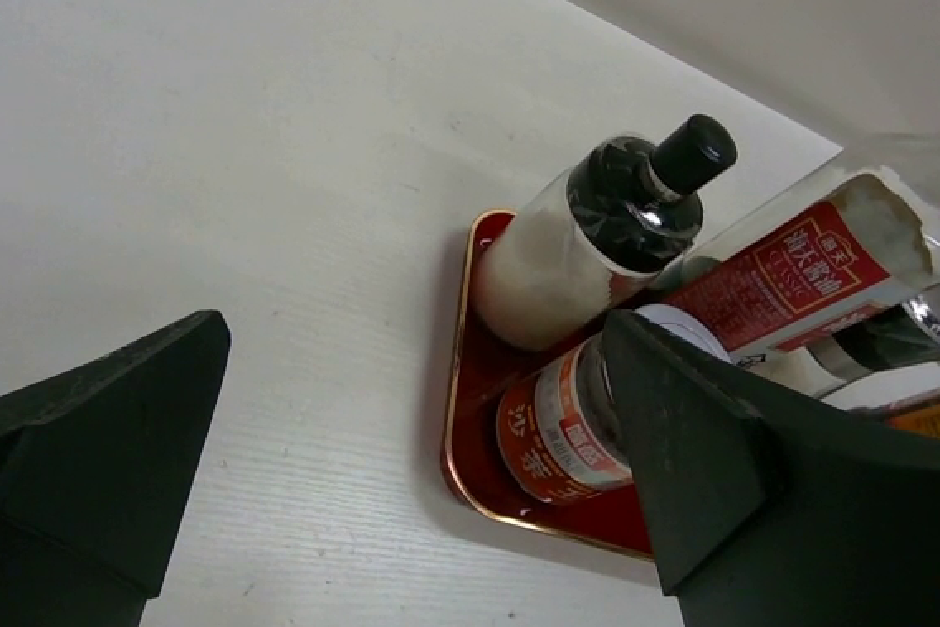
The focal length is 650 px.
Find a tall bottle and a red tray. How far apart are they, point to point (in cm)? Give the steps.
Tall bottle: pixel (872, 229), depth ≈ 23.8 cm
Red tray: pixel (604, 521), depth ≈ 30.9 cm
Gap in the image plane ≈ 16.0 cm
Depth gap = 30.9 − 23.8 = 7.1 cm
Total distance = √(gap in the image plane² + depth gap²) = √(16.0² + 7.1²) = 17.5 cm
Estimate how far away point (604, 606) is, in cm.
29.0
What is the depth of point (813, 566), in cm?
6.8
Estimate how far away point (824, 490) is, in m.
0.065
